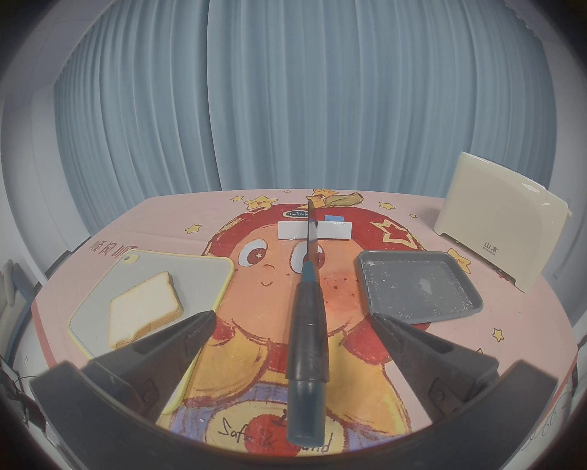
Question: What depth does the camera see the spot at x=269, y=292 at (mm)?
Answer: 181 mm.

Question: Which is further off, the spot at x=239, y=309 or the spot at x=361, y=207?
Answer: The spot at x=361, y=207.

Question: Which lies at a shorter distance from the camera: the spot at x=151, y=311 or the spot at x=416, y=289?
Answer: The spot at x=151, y=311.

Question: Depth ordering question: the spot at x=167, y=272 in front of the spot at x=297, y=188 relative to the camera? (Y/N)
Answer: Y.

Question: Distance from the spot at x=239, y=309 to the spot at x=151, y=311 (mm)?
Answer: 102 mm.

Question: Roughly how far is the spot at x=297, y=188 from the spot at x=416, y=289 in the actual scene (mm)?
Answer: 886 mm.

